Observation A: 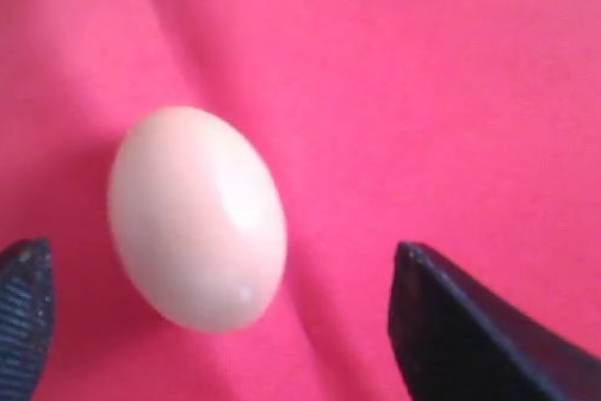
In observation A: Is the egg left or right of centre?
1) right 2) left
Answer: 2
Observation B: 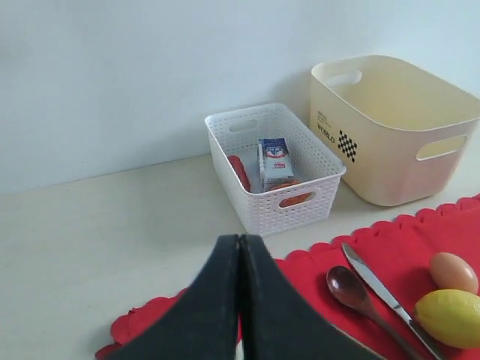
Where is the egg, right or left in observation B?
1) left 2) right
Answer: 2
